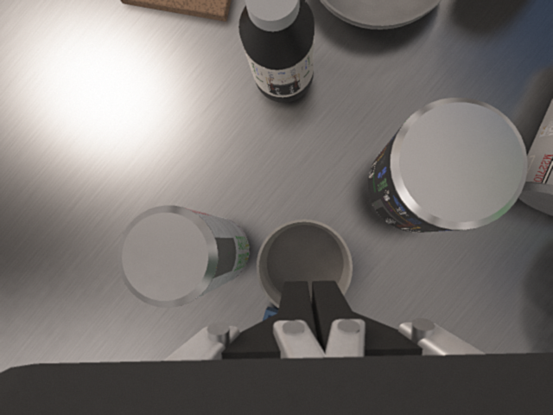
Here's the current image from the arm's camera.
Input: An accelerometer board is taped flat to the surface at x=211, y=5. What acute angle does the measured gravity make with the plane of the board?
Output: Around 90°
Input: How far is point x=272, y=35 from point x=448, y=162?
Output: Around 12.4 cm
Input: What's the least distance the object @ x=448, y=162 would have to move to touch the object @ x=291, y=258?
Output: Around 3.6 cm
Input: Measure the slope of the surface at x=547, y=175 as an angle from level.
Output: Around 51°
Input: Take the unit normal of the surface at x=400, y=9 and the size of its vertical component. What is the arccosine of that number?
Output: Around 26°
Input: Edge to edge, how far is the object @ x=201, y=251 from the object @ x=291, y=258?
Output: Around 1.2 cm
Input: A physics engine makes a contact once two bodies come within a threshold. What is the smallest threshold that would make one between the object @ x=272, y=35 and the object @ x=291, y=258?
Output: Around 9.7 cm
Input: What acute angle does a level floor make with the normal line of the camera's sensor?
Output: Around 84°
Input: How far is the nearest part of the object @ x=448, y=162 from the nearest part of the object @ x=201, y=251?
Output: Around 10.1 cm
